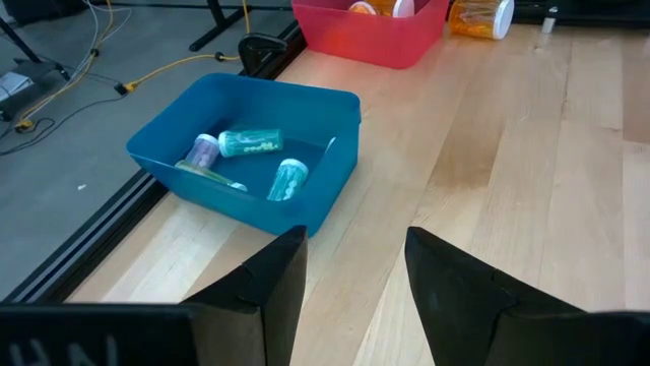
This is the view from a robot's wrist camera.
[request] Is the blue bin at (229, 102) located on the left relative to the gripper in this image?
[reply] yep
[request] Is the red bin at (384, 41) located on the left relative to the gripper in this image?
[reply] nope
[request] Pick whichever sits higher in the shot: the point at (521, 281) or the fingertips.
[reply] the fingertips
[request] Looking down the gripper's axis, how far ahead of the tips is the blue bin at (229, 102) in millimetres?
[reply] 278 millimeters
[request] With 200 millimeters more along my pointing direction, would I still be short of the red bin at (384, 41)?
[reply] yep
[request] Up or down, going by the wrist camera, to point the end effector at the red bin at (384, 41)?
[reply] up
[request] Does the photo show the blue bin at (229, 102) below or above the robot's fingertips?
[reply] above
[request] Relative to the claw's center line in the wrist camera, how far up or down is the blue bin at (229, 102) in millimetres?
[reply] 19 millimeters up
